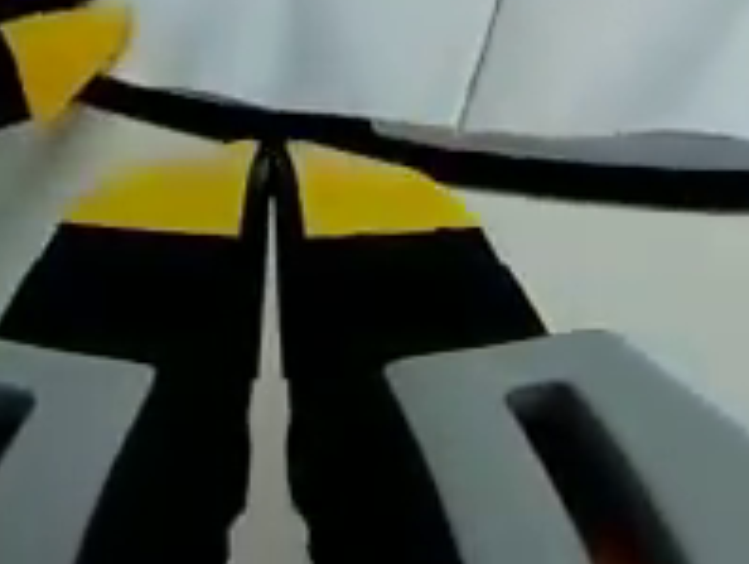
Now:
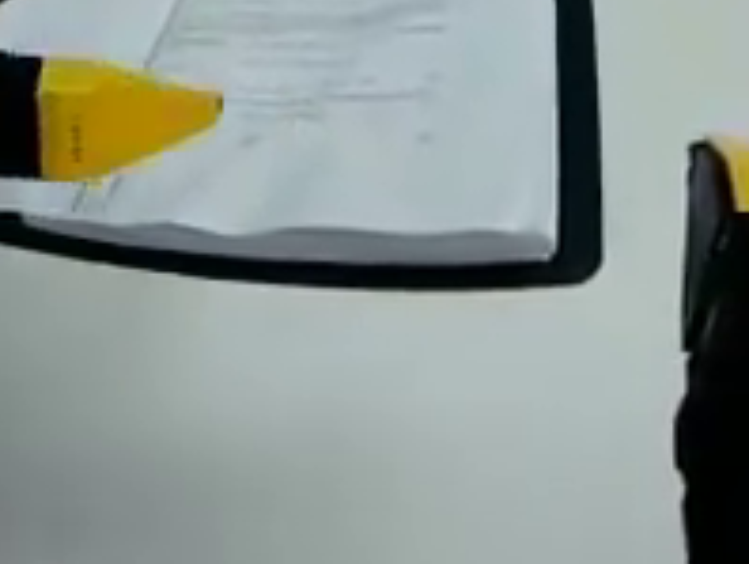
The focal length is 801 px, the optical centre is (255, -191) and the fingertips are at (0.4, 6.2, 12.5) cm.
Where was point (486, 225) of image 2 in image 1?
out of view
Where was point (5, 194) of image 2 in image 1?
[336, 89]
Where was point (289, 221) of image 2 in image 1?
out of view
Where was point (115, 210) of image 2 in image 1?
[544, 106]
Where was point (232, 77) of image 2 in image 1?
out of view
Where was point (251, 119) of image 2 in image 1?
out of view
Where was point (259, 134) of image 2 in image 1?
out of view
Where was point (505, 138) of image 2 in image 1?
out of view
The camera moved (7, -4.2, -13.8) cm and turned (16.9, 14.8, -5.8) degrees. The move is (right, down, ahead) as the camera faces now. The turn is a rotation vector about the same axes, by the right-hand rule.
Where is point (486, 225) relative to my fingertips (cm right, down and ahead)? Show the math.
Same point in image 1: out of view, so can't triangulate
Depth: about 22.5 cm
Right of the camera: about 7.4 cm
Down from the camera: about 13.4 cm
From the fingertips = (right, down, depth) - fingertips = (7.4, 13.4, 22.5) - (0.4, 6.2, 12.5) = (7.0, 7.2, 10.0) cm
Between the fingers? no
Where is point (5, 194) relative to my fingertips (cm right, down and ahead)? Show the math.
Same point in image 1: (336, 89)
Lens distortion: too large to triangulate
Depth: about 30.4 cm
Right of the camera: about -10.7 cm
Down from the camera: about 16.6 cm
From the fingertips = (right, down, depth) - fingertips = (-10.7, 16.6, 30.4) - (0.4, 6.2, 12.5) = (-11.1, 10.4, 17.9) cm
Between the fingers? no
